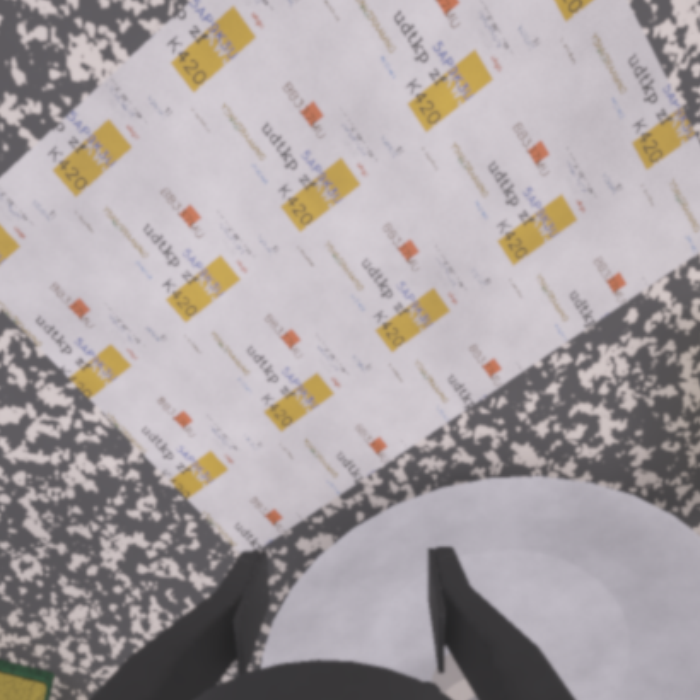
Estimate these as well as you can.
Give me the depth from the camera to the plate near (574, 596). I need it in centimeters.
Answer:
Estimated at 24.0 centimeters.
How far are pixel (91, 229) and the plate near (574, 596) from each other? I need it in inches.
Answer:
Around 12.1 inches, point to point.
